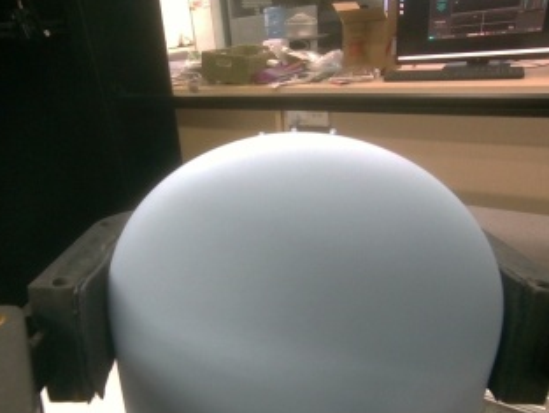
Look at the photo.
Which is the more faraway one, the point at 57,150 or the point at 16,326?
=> point at 57,150
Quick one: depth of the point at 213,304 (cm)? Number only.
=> 6.5
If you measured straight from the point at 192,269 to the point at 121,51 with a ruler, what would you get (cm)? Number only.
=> 129.8
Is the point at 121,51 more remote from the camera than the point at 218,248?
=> yes
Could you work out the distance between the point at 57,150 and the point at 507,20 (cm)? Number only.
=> 164.9
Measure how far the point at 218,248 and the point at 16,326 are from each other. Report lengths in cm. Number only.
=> 3.6
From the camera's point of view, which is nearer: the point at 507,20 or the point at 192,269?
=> point at 192,269
